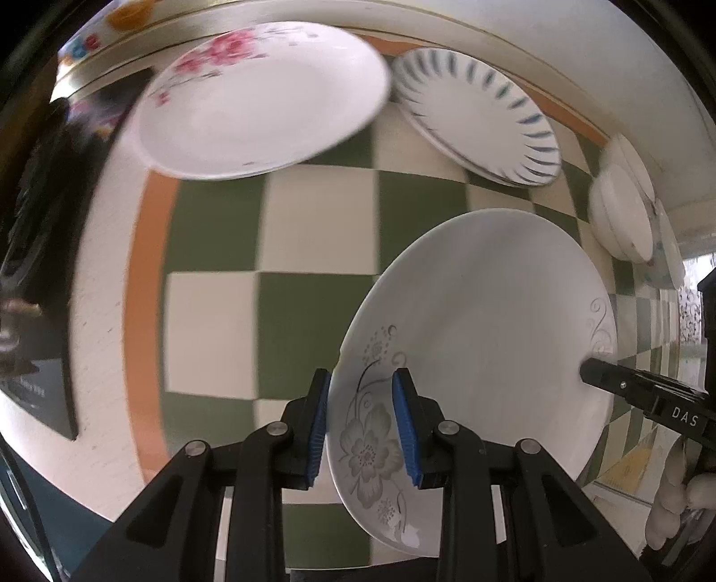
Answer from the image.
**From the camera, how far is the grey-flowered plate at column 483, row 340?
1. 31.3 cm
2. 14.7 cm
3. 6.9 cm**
2

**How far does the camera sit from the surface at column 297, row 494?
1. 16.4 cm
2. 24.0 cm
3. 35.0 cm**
1

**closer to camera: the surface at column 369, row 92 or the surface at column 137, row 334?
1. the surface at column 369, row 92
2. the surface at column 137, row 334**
2

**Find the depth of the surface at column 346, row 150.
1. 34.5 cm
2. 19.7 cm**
2

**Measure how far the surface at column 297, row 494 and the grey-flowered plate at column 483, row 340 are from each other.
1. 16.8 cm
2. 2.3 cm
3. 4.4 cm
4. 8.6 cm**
1

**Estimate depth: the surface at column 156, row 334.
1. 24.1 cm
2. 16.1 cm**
2

